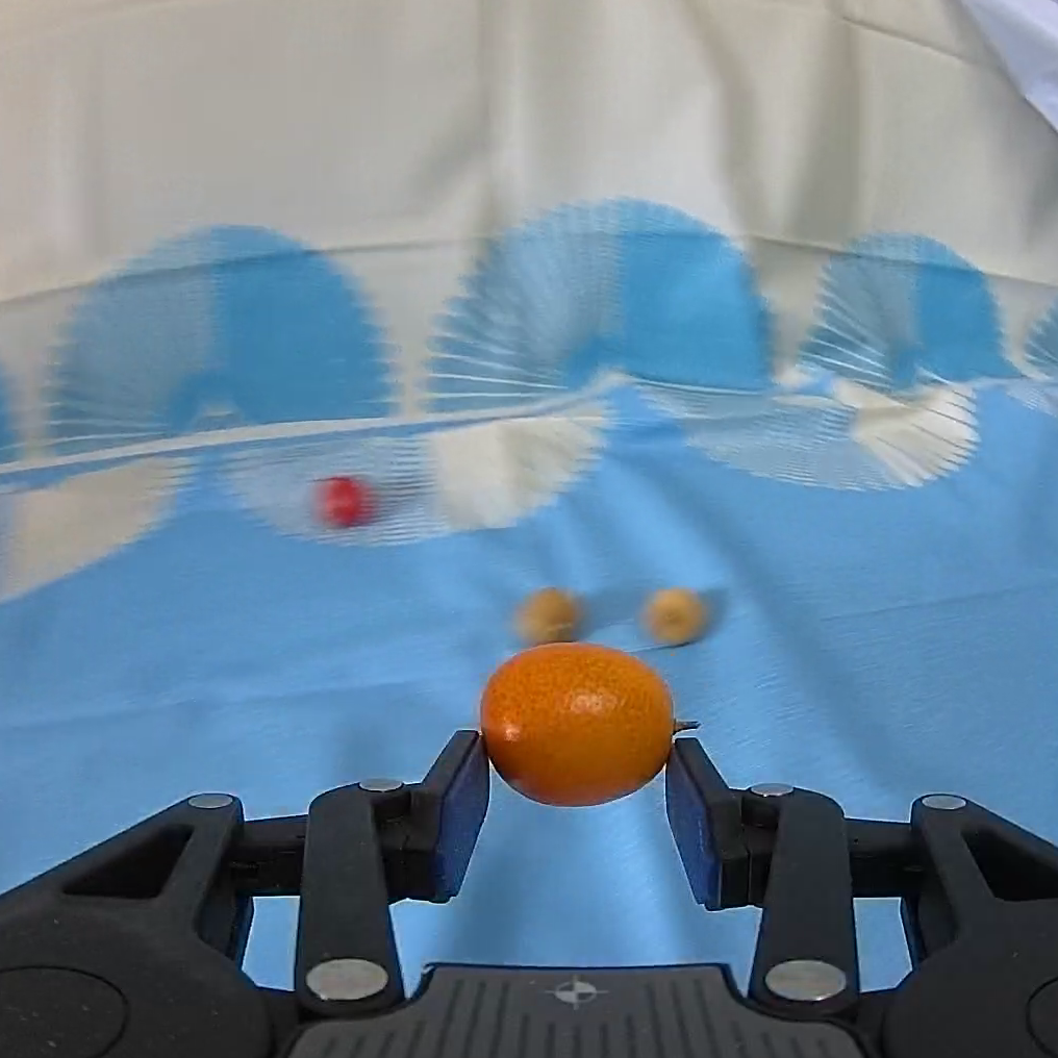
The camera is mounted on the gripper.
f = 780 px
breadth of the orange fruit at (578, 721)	1.3 inches.
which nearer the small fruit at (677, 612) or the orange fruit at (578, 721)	The orange fruit.
